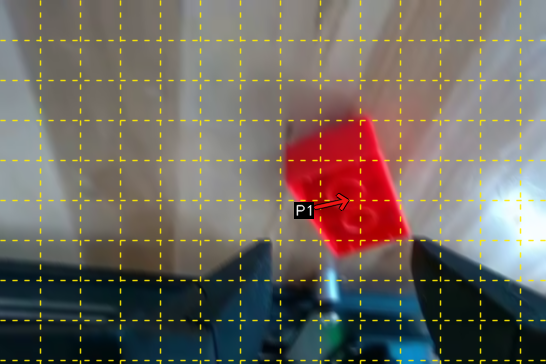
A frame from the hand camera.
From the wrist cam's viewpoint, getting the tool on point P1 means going up.
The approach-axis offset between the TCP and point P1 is eighteen millimetres.
